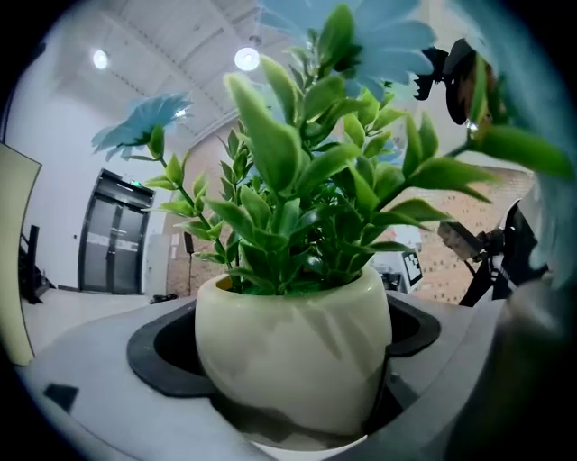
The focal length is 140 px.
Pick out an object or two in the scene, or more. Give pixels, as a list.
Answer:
- flower pot [293, 350]

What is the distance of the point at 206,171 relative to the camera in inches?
122.41

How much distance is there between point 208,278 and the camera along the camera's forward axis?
86.20 inches
